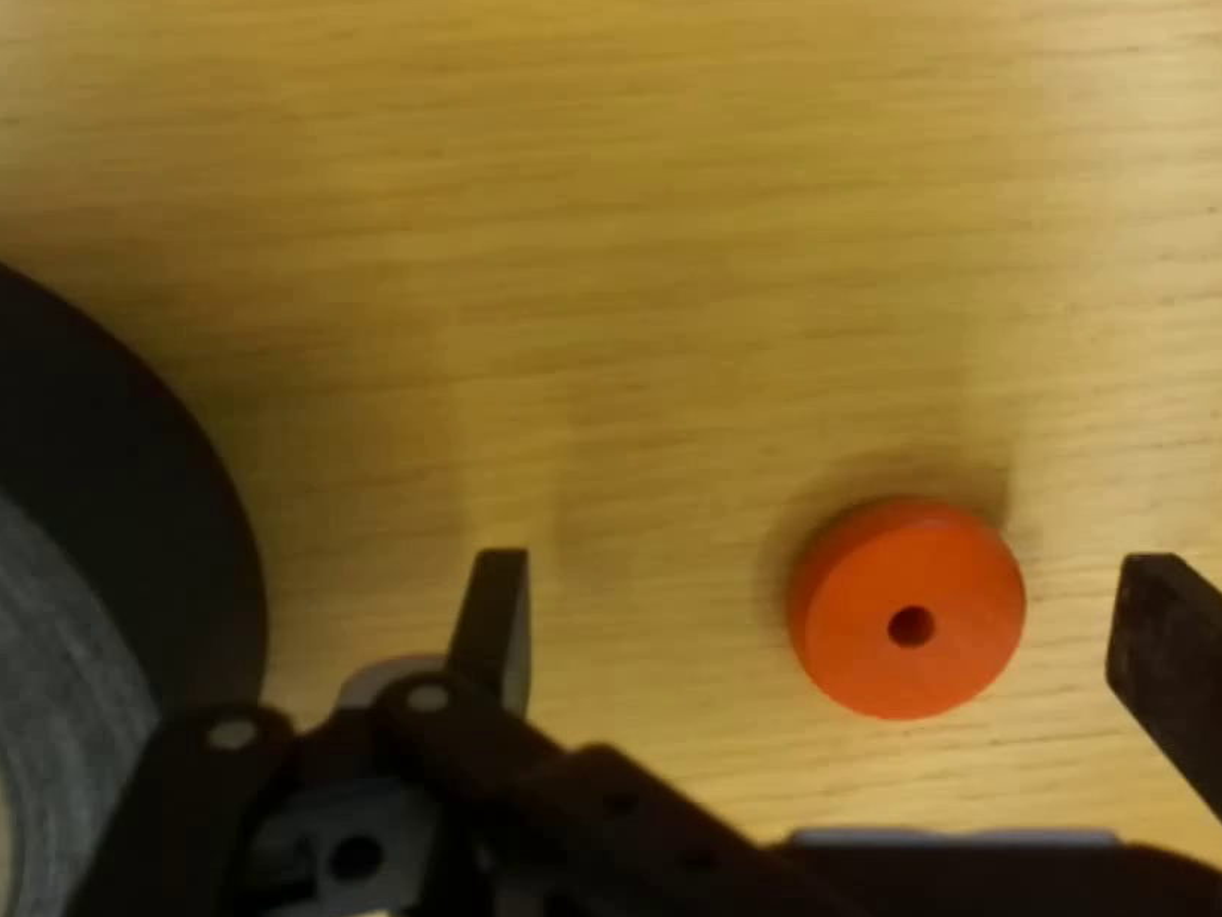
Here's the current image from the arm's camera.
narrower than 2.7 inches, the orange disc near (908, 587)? Yes
